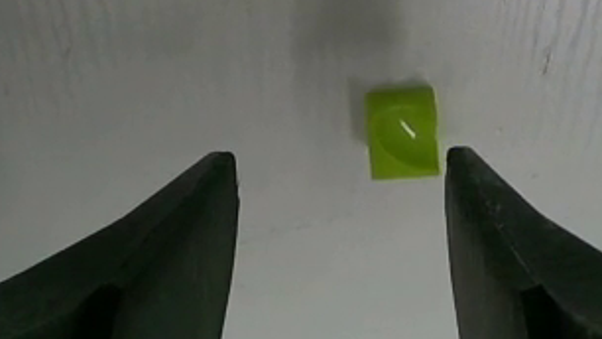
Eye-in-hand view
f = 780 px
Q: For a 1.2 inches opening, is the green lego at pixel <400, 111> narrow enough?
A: yes
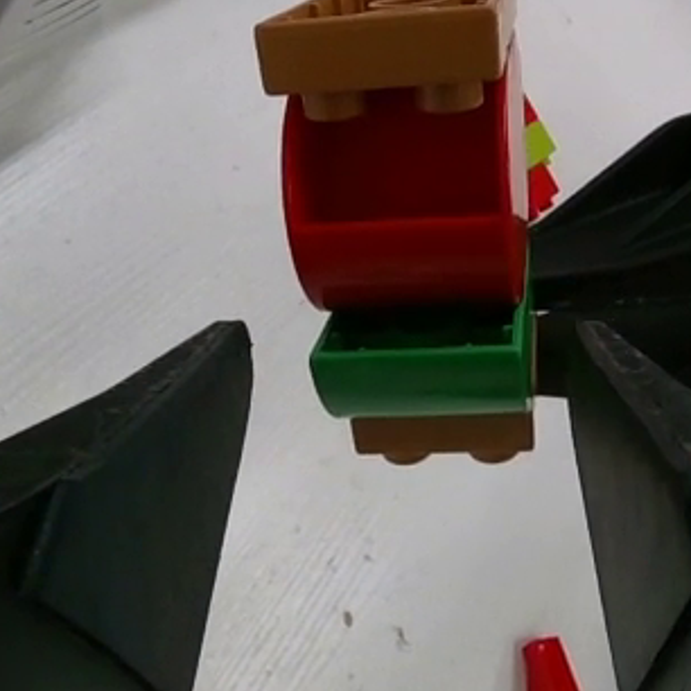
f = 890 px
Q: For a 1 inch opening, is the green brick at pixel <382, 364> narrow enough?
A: yes
